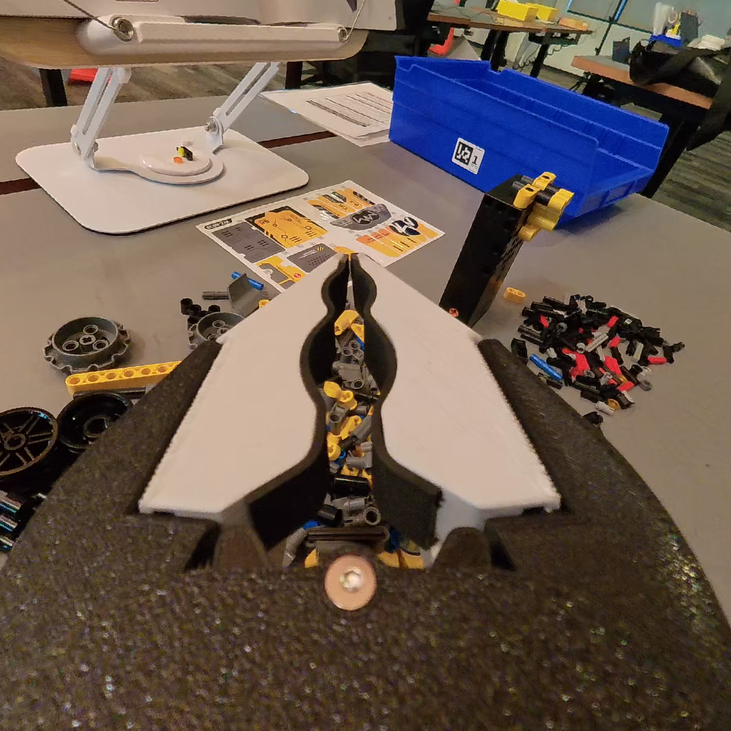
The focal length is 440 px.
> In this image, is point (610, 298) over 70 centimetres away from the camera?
No
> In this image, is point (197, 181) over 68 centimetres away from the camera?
No
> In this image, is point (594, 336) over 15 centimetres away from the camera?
Yes
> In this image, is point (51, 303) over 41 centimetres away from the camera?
No
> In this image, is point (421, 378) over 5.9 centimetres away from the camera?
Yes
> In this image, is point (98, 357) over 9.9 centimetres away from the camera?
Yes
